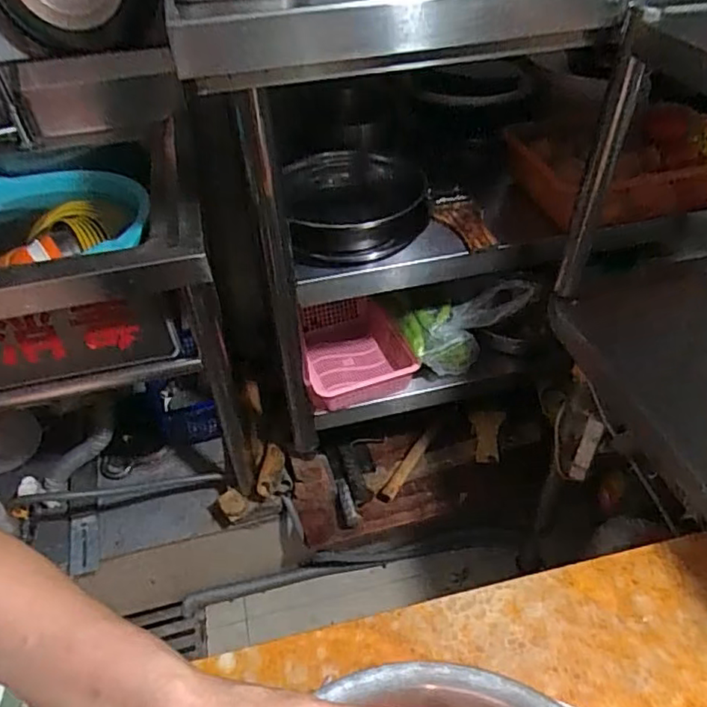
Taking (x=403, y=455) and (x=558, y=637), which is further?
(x=403, y=455)

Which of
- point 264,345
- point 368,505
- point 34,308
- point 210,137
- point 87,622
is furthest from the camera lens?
point 264,345

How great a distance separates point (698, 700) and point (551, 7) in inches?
26.18

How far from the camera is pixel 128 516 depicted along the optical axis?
119.8 centimetres

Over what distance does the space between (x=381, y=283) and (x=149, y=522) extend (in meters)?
0.71

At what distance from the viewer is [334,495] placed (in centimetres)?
117.7

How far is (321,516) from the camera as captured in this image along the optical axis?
117.0 cm

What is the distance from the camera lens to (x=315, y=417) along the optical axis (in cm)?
105.7

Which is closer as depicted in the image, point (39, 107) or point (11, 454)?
point (39, 107)

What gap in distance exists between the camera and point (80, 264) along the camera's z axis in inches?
29.09

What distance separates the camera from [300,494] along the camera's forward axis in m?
1.16

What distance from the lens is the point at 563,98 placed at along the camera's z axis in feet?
3.33

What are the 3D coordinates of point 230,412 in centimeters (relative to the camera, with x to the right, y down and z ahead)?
(-22.1, 10.5, 107.0)

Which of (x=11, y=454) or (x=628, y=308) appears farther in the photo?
(x=11, y=454)

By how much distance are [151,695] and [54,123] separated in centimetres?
101.3

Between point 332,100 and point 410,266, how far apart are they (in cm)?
42.0

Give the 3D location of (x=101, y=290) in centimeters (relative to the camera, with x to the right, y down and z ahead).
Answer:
(-32.0, -8.0, 75.6)

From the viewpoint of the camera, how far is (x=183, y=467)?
129.7 cm

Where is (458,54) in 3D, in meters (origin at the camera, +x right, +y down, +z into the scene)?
(0.109, -0.310, 0.617)

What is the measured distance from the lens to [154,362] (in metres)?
0.91

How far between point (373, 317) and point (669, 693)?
0.77 meters

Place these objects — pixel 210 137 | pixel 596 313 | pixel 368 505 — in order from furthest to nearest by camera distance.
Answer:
pixel 368 505, pixel 210 137, pixel 596 313

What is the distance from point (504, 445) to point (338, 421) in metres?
0.43
